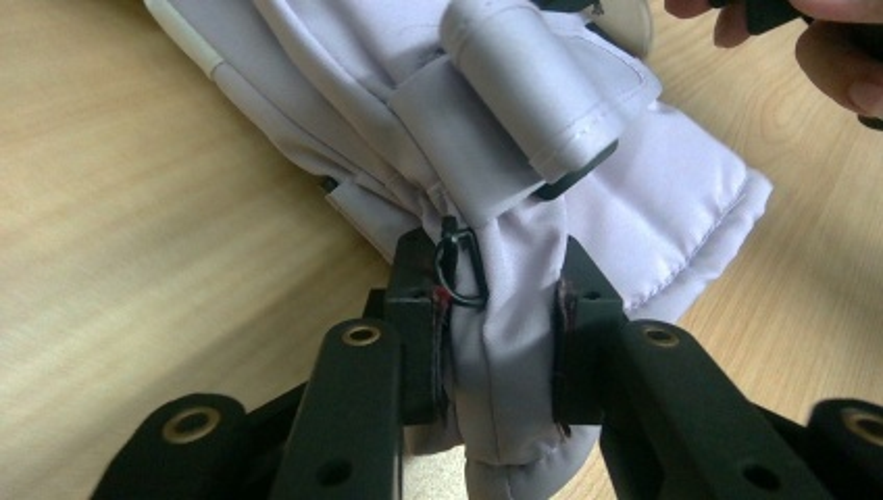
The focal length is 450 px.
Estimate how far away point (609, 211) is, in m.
0.109
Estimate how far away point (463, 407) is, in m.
0.087
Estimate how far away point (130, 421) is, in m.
0.098
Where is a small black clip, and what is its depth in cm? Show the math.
Pixel: (459, 238)
Edge pixels: (448, 216), (466, 304)
Size in the image = √((466 - 448)² + (304 - 216)²) = 90 px
Real size ≈ 1.8 cm
Distance from the camera = focal length × real size / size in the image = 450 × 1.8 / 90 = 9.0 cm
